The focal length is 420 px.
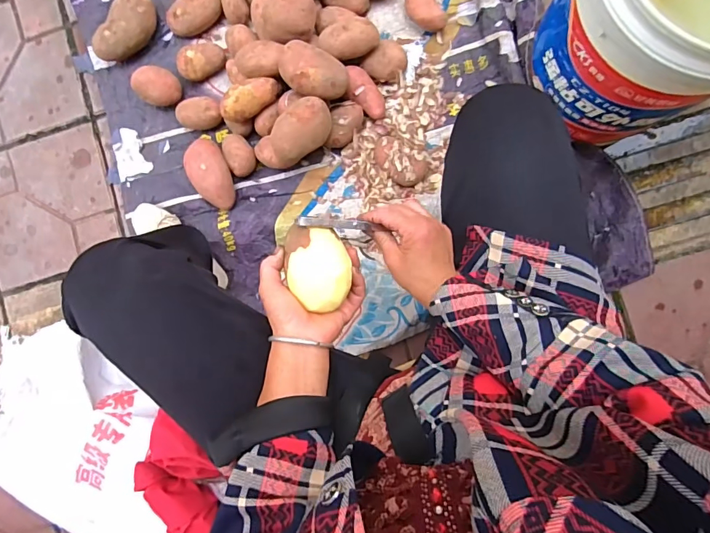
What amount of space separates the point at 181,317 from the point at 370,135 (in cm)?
54.0

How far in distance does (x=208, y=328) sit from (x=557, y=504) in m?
0.335

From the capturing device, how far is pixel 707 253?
769mm

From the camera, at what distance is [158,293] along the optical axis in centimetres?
40.9

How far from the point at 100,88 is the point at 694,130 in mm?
1178

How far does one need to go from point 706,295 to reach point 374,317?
0.617 meters

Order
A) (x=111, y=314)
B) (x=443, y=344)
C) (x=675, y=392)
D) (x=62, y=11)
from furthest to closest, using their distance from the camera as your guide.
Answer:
(x=62, y=11) > (x=443, y=344) > (x=111, y=314) > (x=675, y=392)

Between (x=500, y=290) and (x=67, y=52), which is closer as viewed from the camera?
(x=500, y=290)

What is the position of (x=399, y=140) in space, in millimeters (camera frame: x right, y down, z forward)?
(85, -241, 796)

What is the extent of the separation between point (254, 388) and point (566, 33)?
2.099ft

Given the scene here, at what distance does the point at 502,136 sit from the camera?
19.32 inches

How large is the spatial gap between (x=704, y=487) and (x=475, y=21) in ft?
2.729

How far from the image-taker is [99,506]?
0.835 meters

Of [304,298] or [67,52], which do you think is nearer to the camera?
[304,298]

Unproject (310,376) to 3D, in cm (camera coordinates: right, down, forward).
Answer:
(-4.5, 11.1, 42.0)

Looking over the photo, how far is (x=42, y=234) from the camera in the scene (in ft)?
2.892

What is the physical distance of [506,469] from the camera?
218mm

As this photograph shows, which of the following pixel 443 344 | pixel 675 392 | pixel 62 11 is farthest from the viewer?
pixel 62 11

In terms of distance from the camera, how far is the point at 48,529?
2.814ft

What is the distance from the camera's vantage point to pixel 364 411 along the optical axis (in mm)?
445

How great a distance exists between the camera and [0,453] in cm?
81.0

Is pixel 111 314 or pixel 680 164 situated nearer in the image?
pixel 111 314

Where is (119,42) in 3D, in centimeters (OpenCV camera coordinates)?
(-45.6, -43.3, 80.6)
